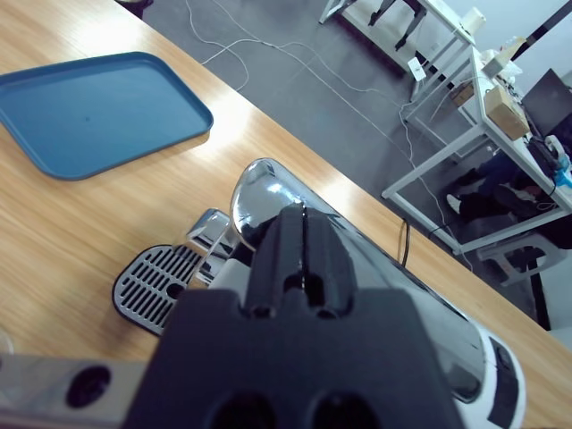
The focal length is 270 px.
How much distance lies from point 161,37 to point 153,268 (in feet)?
1.397

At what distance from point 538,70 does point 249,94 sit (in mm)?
3429

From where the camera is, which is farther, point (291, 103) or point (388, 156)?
point (388, 156)

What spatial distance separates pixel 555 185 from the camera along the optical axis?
1305 mm

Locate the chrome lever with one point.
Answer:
[260,191]

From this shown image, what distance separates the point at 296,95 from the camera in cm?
191.2

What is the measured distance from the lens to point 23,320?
8.80 inches

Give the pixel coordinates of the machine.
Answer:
(357, 269)

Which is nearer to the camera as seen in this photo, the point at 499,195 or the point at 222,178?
the point at 222,178

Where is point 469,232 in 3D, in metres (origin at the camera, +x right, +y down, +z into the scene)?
(1.403, 0.043, 2.109)

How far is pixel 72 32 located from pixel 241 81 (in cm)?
147.3

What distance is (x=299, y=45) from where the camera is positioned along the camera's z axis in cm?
226.9

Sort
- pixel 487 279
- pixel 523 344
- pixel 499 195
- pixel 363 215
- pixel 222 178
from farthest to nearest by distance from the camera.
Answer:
pixel 487 279
pixel 499 195
pixel 523 344
pixel 363 215
pixel 222 178

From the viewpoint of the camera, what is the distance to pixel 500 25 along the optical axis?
294.1cm

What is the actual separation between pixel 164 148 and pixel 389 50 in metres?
3.416

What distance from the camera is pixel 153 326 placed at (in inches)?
10.13

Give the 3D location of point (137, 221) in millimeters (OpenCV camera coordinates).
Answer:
(-181, -7, 306)

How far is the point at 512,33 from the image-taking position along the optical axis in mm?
2946

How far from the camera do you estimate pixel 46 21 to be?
0.361m
